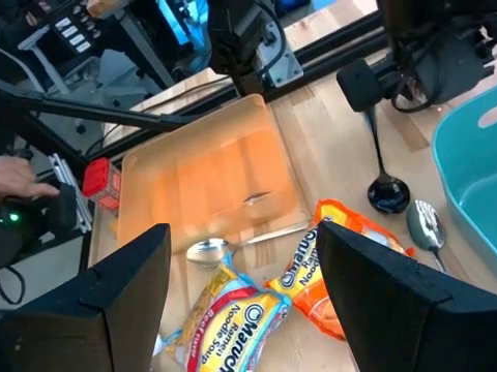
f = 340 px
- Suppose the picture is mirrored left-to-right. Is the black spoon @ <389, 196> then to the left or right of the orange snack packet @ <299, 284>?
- left
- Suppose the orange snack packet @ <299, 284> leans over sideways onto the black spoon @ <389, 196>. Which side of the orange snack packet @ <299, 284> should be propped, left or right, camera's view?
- right
